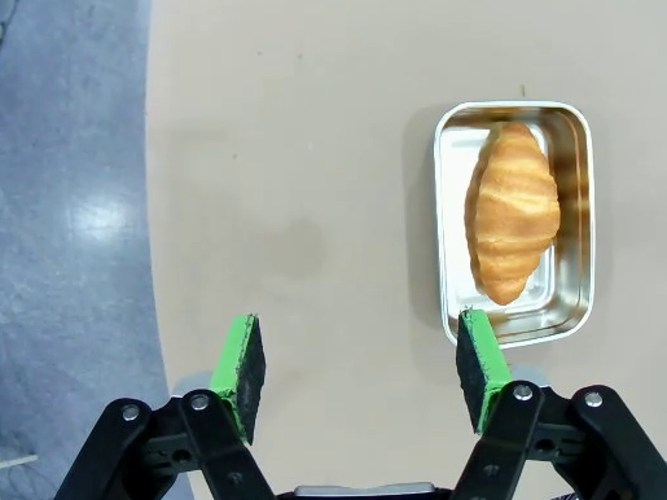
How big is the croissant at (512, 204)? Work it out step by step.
Physical size ≈ 14.7 cm
Edges: (512, 122), (512, 301)
Size in the image = 301 − 122 = 179 px
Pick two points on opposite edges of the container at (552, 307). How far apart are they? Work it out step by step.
Physical size ≈ 19.7 cm
Edges: (510, 101), (519, 344)
Size in the image = √((519 − 510)² + (344 − 101)²) = 243 px
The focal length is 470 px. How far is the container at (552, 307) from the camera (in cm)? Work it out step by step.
Depth = focal length × physical size ÷ size in the image = 470 × 19.7 ÷ 243 = 38.1 cm
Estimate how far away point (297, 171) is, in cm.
36.7
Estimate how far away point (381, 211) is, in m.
0.378
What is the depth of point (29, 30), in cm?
107.3
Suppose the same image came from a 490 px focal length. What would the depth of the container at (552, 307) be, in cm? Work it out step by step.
Depth = focal length × physical size ÷ size in the image = 490 × 19.7 ÷ 243 = 39.7 cm
